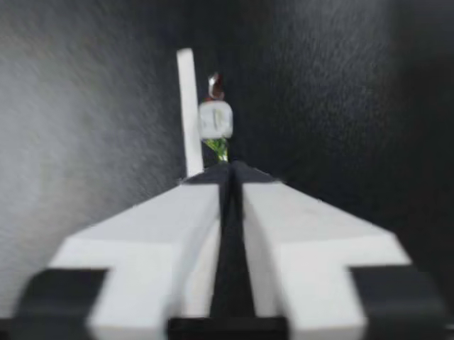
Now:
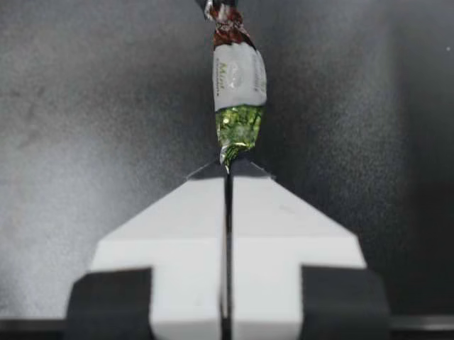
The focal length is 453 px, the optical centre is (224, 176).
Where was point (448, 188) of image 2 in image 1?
[446, 83]
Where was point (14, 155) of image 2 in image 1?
out of view
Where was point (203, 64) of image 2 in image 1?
out of view
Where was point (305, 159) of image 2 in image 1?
[262, 52]
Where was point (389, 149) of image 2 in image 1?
[371, 34]
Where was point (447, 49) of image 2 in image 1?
out of view
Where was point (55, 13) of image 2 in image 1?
out of view
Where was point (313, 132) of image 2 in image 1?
[272, 16]
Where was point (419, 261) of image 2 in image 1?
[407, 178]
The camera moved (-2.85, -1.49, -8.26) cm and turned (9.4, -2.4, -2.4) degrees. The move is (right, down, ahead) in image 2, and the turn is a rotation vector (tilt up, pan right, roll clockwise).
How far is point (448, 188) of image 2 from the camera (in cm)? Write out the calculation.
Match in image 1: (446, 83)
Lens distortion: small
Without the rotation = (446, 83) rotated by (-9.4, 2.4, 2.4) degrees = (468, 167)
Disparity in y = 167 - 188 = -21 px
Pixels from centre = 167 - 176 = -9 px
Depth = (focal length * move down - pixels from centre * move ahead) / disparity = (453 * (-1.49) - (-9) * (-8.26)) / (-21) = (-674.97 - 74.34) / (-21) = -749.31 / (-21) = 35.7 cm
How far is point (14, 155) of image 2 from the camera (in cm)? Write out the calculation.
Match in image 1: out of view, so can't triangulate
Depth by eye: about 39.5 cm
